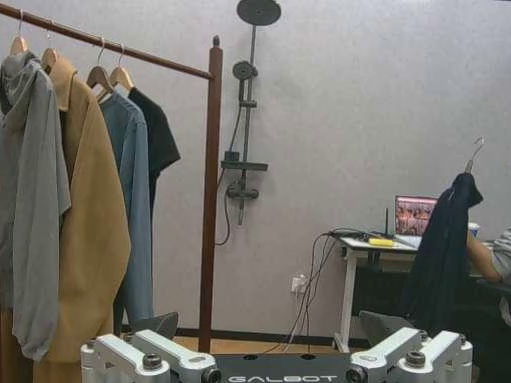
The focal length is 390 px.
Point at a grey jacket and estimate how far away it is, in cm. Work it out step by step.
Location: (31, 164)
Opposite edges: (30, 53), (37, 359)
Apparent span = √((37 − 30)² + (359 − 53)²) = 306 px
True span ≈ 68.0 cm
Depth = focal length × true span ÷ apparent span = 390 × 68.0 ÷ 306 = 86.7 cm
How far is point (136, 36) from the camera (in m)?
2.237
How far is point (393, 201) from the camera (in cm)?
234.9
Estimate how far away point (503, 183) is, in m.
2.333
